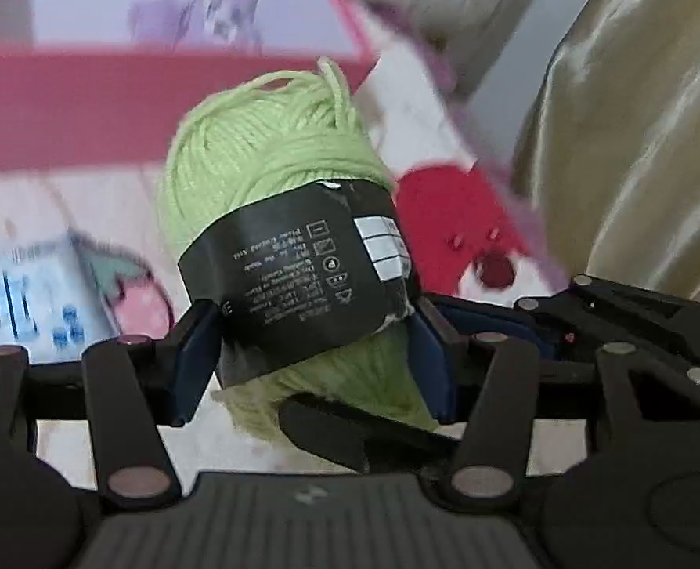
Question: Need to know if pixel [121, 173] is further from the camera than pixel [418, 231]. Return a boolean.
Answer: False

Question: Is pixel [241, 180] or pixel [576, 172] the nearer one?
Answer: pixel [241, 180]

Question: please estimate depth for pixel [652, 175]
In centimeters, please. Number only.
Answer: 69.1

Question: From the camera, how far is pixel [241, 302] (centimeters)? Number only.
Answer: 14.2

Question: Let me know the depth of pixel [246, 380]. In centimeters, please. Number only.
Answer: 14.3

